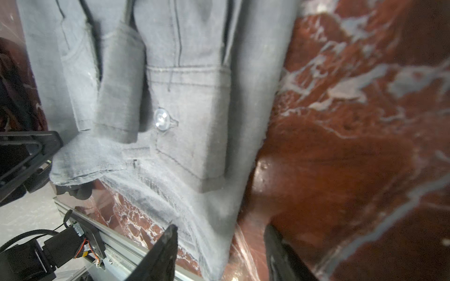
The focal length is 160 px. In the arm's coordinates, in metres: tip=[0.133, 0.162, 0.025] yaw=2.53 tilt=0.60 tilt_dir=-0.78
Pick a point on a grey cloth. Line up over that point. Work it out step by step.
Grey cloth: at (180, 173)
Going straight down, the gripper lands at: (222, 224)
Offset right in the picture ≈ -0.016 m
Offset up in the picture ≈ 0.038 m
Picture right, in the arm's axes = (cos(yaw), sin(yaw)) = (cos(2.53), sin(2.53)) = (-0.819, 0.574)
Picture up, in the arm's axes = (-sin(yaw), cos(yaw)) = (-0.574, -0.819)
Move = offset right × picture right + offset up × picture up = -0.016 × (-0.819, 0.574) + 0.038 × (-0.574, -0.819) = (-0.009, -0.040) m
Goal = tip + move = (0.133, 0.162) + (-0.009, -0.040) = (0.124, 0.122) m
Distance to move = √((-0.009)² + (-0.040)²) = 0.041 m
Already lined up (within 0.02 m)? 0.041 ≥ 0.02, so no
